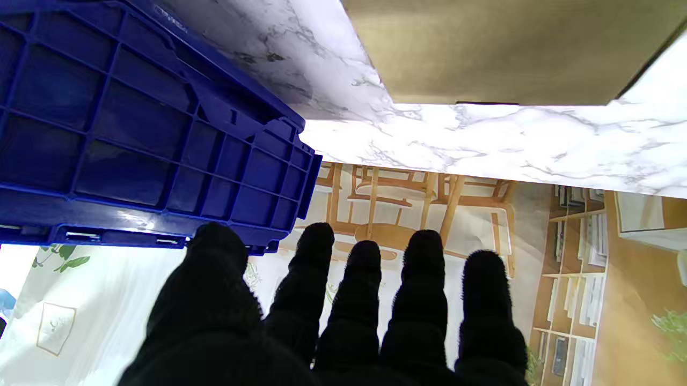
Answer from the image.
### Measure how far the surface at x=211, y=133 and the surface at x=140, y=143 are from each other. A rough figure will do.
roughly 4 cm

### Which is more close to camera, the surface at x=63, y=51 or the surface at x=211, y=133?
the surface at x=63, y=51

### From the camera's point of view, is the surface at x=106, y=370 or the surface at x=264, y=228 farther away?
the surface at x=106, y=370

